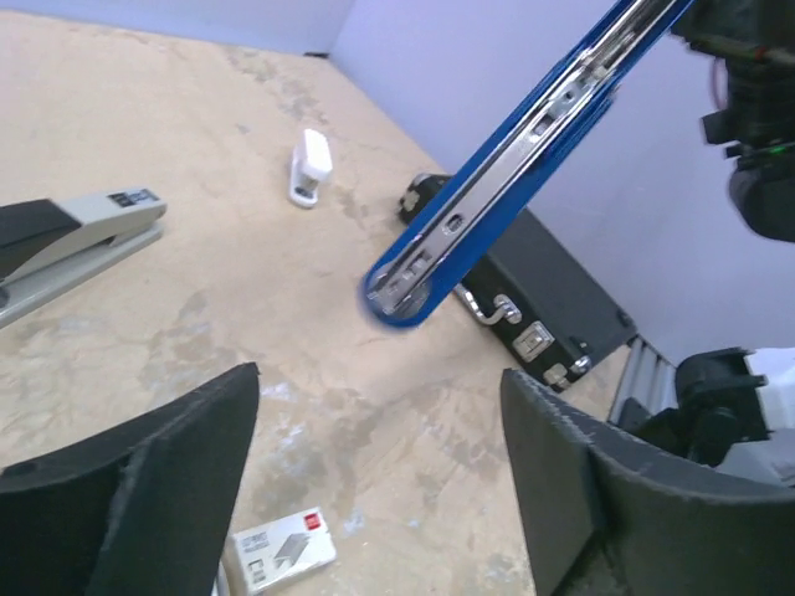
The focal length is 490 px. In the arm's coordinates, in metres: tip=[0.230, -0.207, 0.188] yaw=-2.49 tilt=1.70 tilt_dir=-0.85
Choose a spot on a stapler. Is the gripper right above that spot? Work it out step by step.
Stapler: at (56, 245)
Going straight down, the gripper lands at: (217, 580)
Offset right in the image ≈ -0.147 m
Offset up in the image ≈ 0.136 m
Image right, in the arm's axes = (cos(yaw), sin(yaw)) = (cos(-2.49), sin(-2.49)) = (-0.795, -0.606)
Image up, in the arm's axes = (-sin(yaw), cos(yaw)) = (0.606, -0.795)
Move = offset right × image right + offset up × image up = -0.147 × (-0.795, -0.606) + 0.136 × (0.606, -0.795) = (0.199, -0.019) m
Goal = tip + move = (0.230, -0.207) + (0.199, -0.019) = (0.429, -0.226) m
Distance to move = √(0.199² + (-0.019)²) = 0.200 m
Lined up (within 0.02 m)? 0.200 ≥ 0.02, so no
